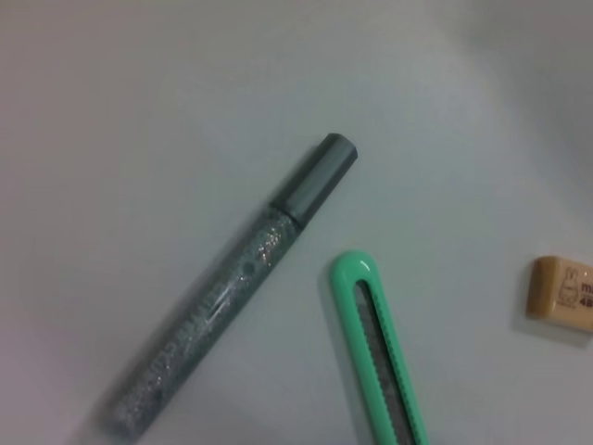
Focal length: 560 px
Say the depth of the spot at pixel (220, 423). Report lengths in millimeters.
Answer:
Approx. 179 millimetres
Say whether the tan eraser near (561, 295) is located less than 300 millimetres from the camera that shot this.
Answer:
Yes
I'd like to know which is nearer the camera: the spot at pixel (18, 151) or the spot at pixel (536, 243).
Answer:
The spot at pixel (18, 151)
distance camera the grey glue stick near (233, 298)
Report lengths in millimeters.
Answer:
Approx. 170 millimetres
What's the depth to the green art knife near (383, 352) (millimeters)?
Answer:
Approx. 190 millimetres
